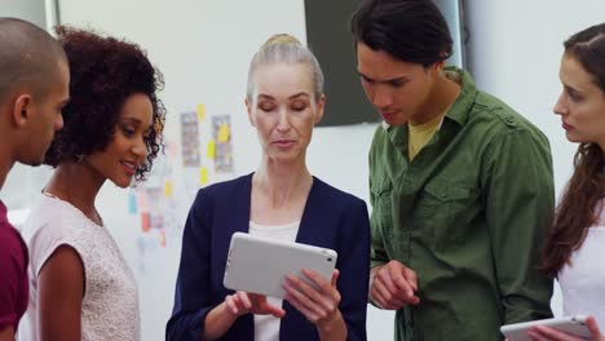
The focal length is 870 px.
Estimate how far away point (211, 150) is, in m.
4.512
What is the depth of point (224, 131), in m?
4.422
